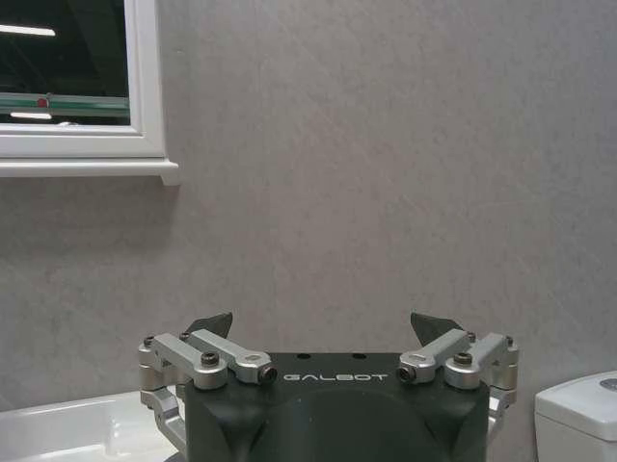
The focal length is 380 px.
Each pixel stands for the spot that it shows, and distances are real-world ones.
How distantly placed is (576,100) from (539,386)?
0.763 meters

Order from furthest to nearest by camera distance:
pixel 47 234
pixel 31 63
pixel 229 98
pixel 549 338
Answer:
1. pixel 549 338
2. pixel 229 98
3. pixel 47 234
4. pixel 31 63

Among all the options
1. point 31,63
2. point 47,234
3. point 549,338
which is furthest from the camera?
point 549,338

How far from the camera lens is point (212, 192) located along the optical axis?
72.5 centimetres

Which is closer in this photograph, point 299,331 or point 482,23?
point 299,331

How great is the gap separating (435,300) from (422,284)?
0.161 ft

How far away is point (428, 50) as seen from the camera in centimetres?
88.7

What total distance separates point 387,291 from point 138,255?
50.7 centimetres

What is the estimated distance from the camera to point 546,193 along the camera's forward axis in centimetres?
95.8

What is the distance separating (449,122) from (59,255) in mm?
863

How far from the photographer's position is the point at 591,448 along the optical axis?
757 millimetres

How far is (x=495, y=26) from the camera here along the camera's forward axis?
94.8 cm

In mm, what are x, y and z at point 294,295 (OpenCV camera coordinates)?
(-20, 124, 757)

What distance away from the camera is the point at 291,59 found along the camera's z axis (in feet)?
2.589

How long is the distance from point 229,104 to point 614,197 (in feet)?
3.452

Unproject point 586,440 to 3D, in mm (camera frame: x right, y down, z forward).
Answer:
(579, 426, 765)

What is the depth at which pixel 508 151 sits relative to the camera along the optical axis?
93.4 cm

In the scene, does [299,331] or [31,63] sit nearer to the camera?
[31,63]

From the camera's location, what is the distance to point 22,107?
1.898 ft

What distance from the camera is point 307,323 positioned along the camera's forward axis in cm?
76.0

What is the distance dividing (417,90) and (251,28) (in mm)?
399

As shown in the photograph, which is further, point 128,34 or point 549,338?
point 549,338

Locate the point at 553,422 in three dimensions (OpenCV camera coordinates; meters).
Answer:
(0.558, 0.423, 0.831)
